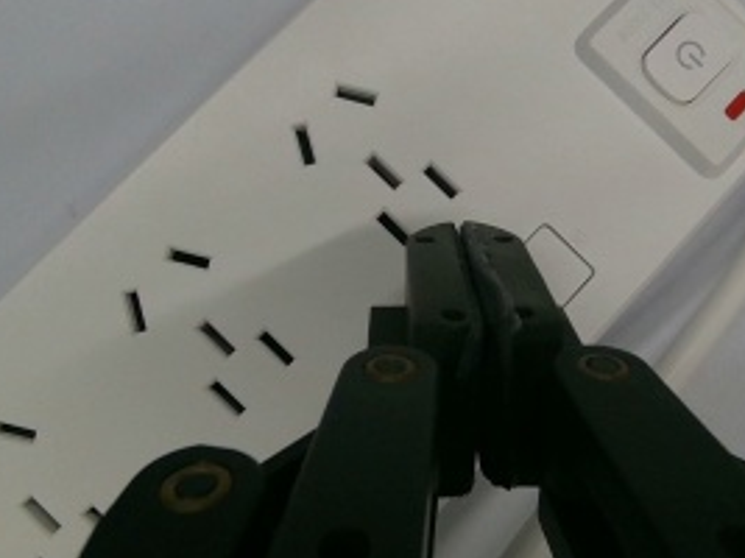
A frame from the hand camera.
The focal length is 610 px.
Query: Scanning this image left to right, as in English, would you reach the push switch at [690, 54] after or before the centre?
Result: after
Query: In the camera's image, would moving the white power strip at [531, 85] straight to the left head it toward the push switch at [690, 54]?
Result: no
